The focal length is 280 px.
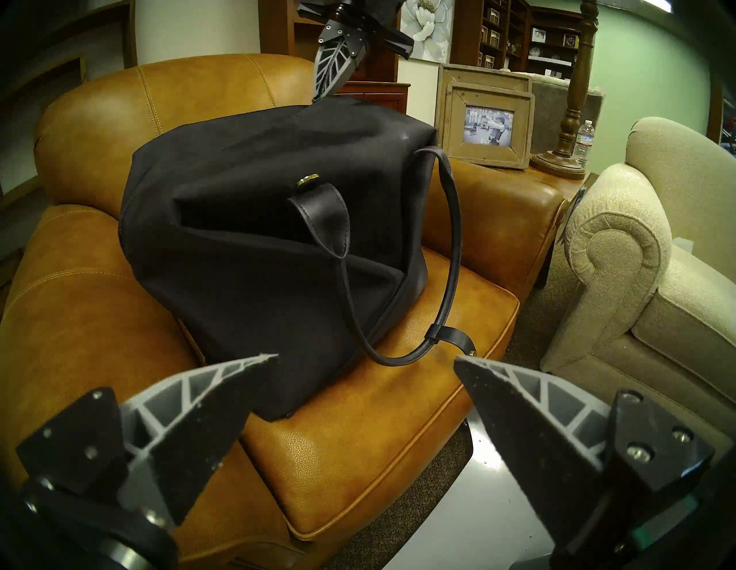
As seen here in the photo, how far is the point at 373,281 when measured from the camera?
30.4 cm

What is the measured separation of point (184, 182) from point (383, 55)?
227.4cm

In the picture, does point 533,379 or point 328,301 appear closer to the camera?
point 533,379

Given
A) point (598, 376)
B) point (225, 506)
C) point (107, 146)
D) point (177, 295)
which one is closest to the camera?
point (225, 506)

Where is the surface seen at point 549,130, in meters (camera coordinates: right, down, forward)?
(1.167, -0.976, 1.588)

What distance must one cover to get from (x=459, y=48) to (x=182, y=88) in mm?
3116

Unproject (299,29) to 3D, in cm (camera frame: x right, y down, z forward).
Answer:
(-39.9, -150.7, 142.1)

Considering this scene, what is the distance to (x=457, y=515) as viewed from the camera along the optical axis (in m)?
0.55

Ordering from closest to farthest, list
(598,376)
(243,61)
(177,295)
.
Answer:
(177,295)
(243,61)
(598,376)

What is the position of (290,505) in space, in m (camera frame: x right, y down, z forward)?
(-0.079, 0.231, 0.259)

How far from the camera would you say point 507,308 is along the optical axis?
1.727ft

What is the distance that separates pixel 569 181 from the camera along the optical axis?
0.84m

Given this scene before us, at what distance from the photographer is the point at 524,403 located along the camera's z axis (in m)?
0.07

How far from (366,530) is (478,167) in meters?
0.85

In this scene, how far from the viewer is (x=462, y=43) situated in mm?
2464

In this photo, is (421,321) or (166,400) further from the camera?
(421,321)

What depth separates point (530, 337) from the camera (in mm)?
1035

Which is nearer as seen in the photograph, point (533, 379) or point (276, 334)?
point (533, 379)

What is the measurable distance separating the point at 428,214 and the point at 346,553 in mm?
755

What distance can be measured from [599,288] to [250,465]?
826 mm

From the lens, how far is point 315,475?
28.1 cm

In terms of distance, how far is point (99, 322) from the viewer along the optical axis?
0.764ft

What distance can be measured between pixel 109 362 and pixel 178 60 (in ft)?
2.39
